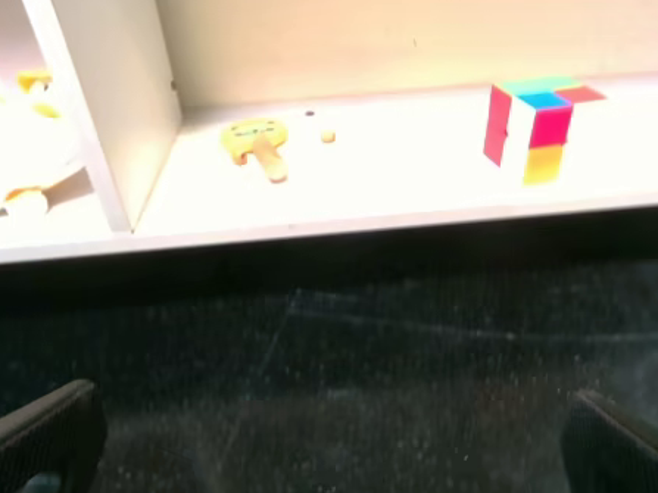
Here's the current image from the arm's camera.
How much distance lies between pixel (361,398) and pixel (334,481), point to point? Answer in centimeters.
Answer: About 5.1 cm
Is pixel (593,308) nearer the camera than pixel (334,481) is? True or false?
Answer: False
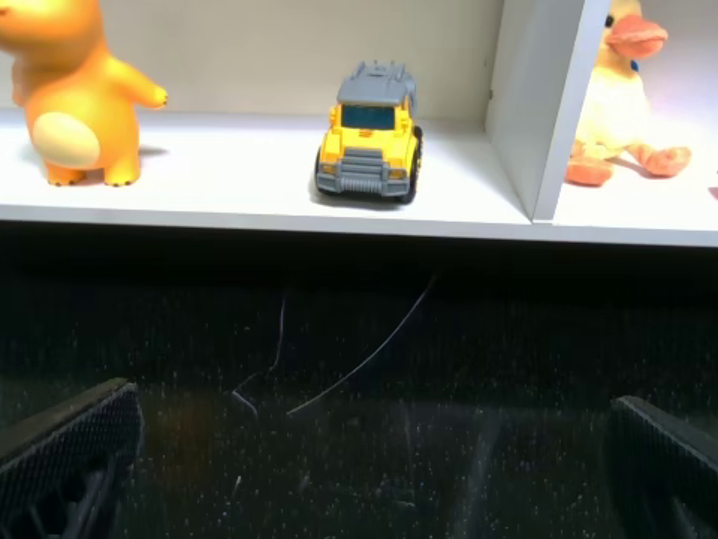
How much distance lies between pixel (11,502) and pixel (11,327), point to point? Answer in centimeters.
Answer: About 34.8 cm
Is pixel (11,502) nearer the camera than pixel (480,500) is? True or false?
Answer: True
